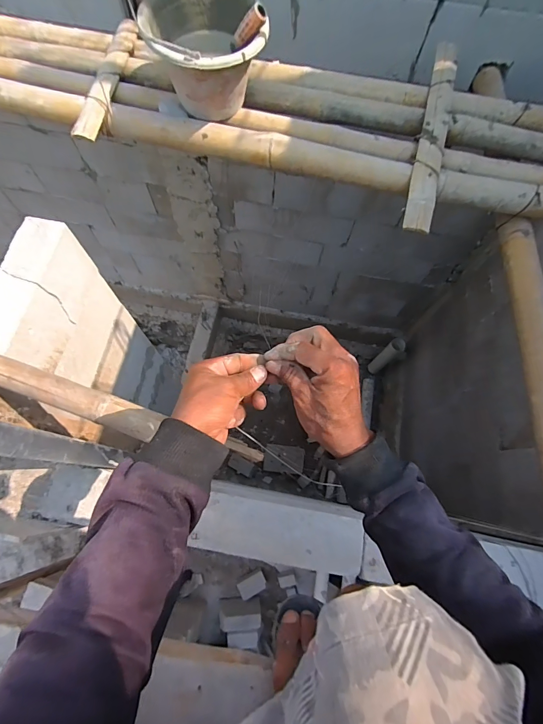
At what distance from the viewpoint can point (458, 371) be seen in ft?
5.230

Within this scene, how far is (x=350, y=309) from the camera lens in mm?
2581

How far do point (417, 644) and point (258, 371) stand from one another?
0.258 m

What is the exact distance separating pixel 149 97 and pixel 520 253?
0.972 meters

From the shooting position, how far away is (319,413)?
0.331 metres

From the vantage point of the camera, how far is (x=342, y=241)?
1900 mm

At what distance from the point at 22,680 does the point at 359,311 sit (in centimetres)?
256.2

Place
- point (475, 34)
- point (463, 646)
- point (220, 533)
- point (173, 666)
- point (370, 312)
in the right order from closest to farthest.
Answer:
1. point (463, 646)
2. point (173, 666)
3. point (220, 533)
4. point (475, 34)
5. point (370, 312)

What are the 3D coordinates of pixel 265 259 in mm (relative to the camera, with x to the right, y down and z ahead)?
(-35, -638, 2151)

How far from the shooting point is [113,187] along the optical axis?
5.940 feet

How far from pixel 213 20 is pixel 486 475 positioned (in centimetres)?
169.7

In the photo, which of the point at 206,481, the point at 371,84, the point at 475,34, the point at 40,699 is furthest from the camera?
the point at 475,34

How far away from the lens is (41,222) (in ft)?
2.820

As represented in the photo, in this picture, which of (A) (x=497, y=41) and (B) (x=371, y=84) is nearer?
(B) (x=371, y=84)

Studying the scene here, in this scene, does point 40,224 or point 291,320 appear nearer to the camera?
point 40,224

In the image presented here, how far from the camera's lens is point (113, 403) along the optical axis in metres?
0.637

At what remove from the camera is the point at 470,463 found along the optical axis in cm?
151.5

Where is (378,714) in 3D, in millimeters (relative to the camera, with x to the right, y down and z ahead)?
(41, 134, 132)

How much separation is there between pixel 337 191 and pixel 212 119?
36.51 inches

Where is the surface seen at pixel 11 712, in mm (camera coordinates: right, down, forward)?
(-144, 194, 191)

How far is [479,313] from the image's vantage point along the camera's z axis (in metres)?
1.596

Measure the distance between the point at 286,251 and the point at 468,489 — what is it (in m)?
1.541

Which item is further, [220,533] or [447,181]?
[447,181]
